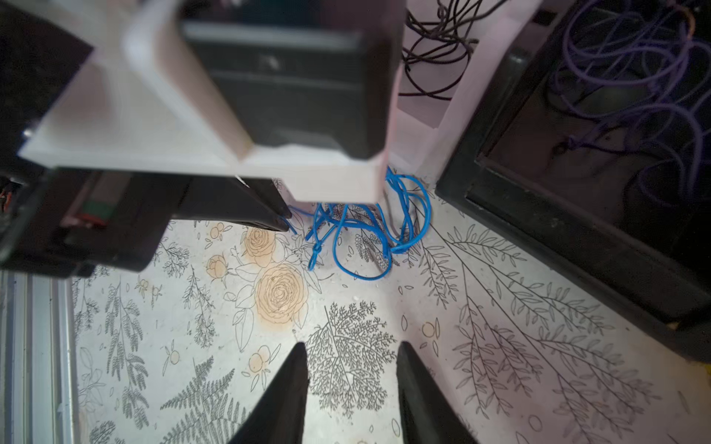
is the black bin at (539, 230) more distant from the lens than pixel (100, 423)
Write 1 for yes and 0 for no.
0
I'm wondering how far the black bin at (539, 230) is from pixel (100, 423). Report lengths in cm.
31
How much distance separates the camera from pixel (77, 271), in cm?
7
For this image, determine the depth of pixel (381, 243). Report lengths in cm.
17
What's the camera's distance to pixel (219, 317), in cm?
18
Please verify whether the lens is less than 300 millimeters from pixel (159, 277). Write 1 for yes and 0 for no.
1
